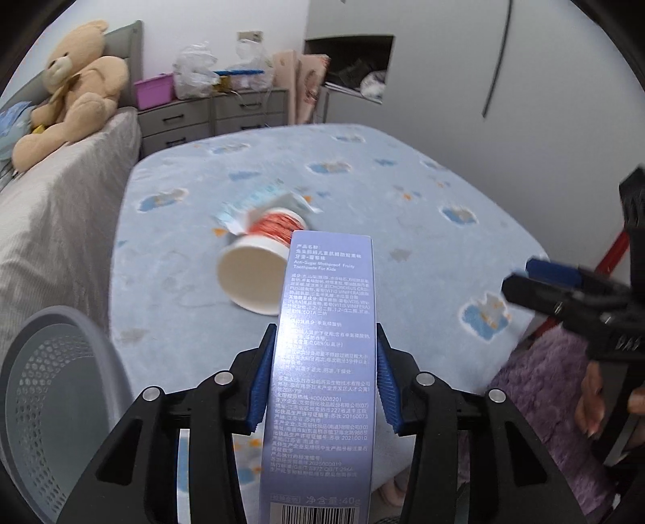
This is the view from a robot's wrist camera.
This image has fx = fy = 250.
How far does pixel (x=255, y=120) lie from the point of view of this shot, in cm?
127.7 centimeters
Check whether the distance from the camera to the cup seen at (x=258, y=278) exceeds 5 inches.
yes
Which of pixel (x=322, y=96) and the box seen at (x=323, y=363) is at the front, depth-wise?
the box seen at (x=323, y=363)
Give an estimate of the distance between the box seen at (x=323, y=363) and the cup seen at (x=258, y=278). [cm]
10.8 centimeters
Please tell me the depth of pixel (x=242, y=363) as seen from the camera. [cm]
8.5 centimeters
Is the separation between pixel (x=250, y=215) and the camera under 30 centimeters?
yes
